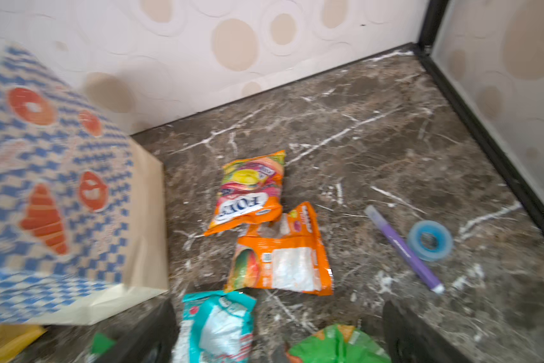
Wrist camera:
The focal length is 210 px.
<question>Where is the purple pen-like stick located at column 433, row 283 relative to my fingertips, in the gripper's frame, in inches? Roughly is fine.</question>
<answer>Right: 8 inches / down: 5 inches / forward: 5 inches.</answer>
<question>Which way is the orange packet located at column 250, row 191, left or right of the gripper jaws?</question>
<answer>Left.</answer>
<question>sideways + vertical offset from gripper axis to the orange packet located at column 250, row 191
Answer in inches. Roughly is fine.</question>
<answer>Left: 2 inches / down: 3 inches.</answer>
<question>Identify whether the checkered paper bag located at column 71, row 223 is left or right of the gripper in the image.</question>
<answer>Left.</answer>
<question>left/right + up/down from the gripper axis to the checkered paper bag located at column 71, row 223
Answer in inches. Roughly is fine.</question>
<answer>Left: 10 inches / down: 2 inches.</answer>
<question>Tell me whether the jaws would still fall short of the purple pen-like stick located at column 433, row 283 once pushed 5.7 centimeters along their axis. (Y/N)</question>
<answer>Y.</answer>
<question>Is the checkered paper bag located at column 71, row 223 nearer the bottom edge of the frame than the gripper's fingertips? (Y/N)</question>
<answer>N.</answer>
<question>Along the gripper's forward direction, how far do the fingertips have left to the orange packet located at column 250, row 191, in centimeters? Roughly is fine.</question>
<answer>28 centimeters.</answer>
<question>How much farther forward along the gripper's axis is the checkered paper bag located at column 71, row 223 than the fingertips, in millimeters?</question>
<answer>144 millimeters.</answer>
